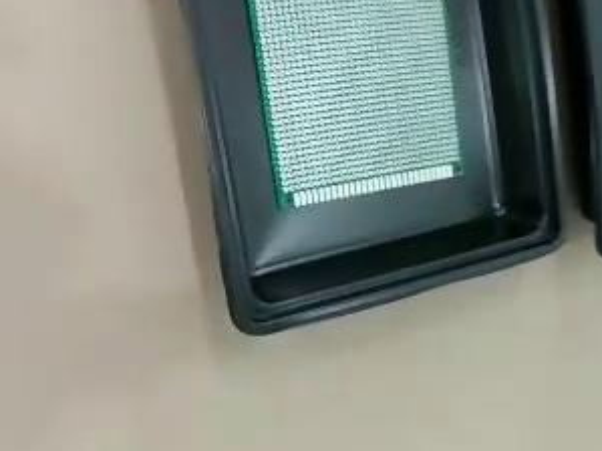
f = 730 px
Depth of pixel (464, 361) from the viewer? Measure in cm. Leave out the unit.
30.9

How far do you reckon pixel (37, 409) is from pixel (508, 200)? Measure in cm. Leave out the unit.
20.5

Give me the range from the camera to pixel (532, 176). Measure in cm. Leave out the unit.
28.1

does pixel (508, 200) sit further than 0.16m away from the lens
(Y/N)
Y

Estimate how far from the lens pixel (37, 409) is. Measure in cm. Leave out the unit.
25.3

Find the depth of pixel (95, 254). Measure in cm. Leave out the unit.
25.2

